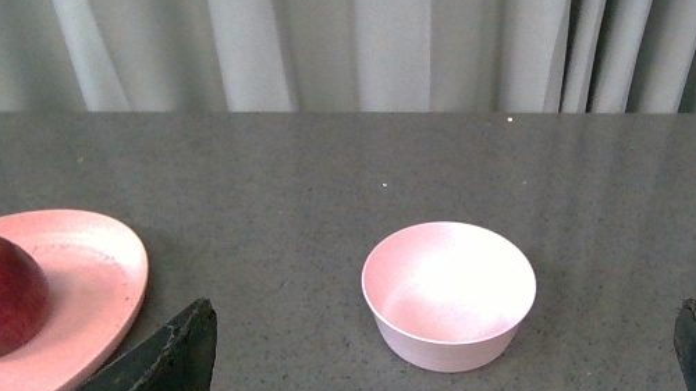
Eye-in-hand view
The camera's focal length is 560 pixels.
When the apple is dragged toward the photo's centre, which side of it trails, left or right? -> Left.
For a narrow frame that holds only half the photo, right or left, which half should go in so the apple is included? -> Left.
